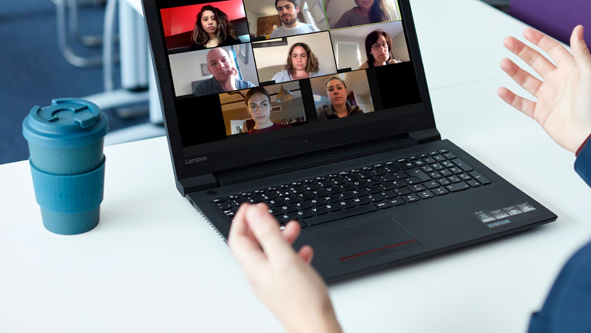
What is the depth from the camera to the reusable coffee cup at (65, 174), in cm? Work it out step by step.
Edge pixels: (65, 98), (65, 235)
True size parallel to the image plane ≈ 17.3 cm
Size in pixels = 235 - 98 = 137 px
Focal length ≈ 780 px
Distance from the camera = focal length × true size / size in pixels = 780 × 17.3 / 137 = 98.5 cm
